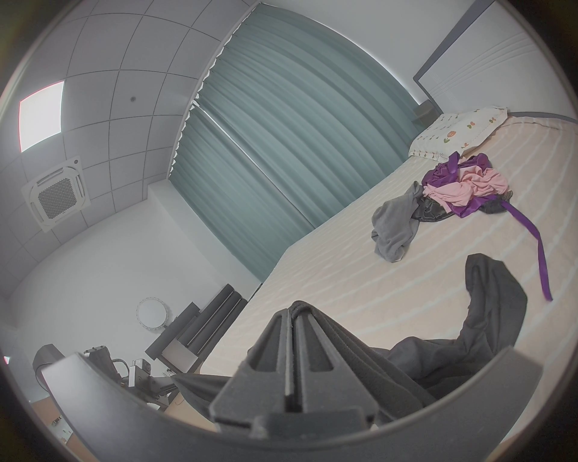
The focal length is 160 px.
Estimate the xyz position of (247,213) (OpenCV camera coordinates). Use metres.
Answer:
(-0.592, -0.260, 2.215)

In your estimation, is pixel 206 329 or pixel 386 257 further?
pixel 206 329

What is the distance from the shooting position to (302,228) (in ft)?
6.534

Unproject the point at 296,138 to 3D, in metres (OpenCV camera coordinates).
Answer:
(0.084, -0.975, 1.497)

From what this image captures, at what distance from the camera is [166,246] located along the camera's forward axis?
2.338 m

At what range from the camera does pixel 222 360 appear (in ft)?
2.086

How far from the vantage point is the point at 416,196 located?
435 millimetres

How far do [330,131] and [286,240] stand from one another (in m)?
1.447

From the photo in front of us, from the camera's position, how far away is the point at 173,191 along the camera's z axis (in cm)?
256.0

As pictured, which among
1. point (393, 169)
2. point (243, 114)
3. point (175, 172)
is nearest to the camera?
point (393, 169)

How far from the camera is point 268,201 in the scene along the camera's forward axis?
199.1 centimetres

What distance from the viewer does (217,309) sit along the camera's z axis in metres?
2.153

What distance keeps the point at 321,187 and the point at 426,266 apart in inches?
57.82

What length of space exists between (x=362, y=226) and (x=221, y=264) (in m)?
2.460

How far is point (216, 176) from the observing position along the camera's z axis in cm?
212.1

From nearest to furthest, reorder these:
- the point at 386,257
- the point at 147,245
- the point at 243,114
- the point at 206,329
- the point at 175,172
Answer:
the point at 386,257 < the point at 243,114 < the point at 206,329 < the point at 147,245 < the point at 175,172

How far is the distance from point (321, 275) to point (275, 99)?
1764 mm

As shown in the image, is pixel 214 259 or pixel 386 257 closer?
pixel 386 257

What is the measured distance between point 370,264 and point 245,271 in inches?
103.49

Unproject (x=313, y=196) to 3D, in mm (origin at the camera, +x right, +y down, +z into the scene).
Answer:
(282, -395, 1739)

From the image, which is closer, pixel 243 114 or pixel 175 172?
pixel 243 114

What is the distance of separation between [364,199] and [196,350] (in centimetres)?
266.2

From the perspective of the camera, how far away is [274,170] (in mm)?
1766
